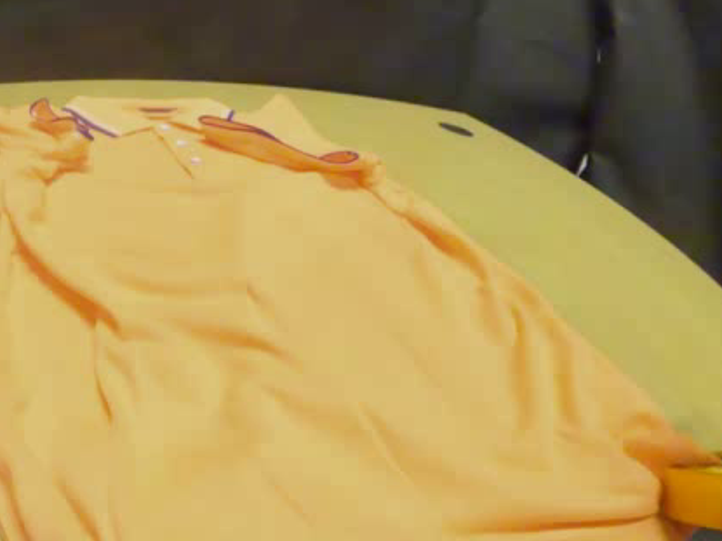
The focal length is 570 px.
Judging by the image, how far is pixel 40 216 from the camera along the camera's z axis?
31.2 cm

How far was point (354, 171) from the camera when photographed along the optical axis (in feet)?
1.540

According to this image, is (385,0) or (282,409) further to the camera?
(385,0)

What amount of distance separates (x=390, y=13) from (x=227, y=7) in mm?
278

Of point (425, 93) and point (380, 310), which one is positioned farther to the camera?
point (425, 93)

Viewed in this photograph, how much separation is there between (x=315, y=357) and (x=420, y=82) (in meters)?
0.822

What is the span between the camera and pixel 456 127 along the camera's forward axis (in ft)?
2.876

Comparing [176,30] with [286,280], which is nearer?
[286,280]

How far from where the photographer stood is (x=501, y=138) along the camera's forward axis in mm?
921

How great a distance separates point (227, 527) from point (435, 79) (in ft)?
3.121

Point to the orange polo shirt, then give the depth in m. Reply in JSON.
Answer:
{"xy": [254, 387], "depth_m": 0.232}

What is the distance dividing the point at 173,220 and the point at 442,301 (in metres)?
0.181

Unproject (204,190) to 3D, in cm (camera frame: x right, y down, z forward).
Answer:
(-11.1, -6.7, 39.6)

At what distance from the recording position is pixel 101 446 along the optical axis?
0.592ft

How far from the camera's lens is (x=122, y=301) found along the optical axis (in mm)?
253

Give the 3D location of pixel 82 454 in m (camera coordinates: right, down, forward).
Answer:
(-0.098, 0.077, 0.173)

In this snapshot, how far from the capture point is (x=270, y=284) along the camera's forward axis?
304 mm

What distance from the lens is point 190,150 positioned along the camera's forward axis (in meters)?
0.465
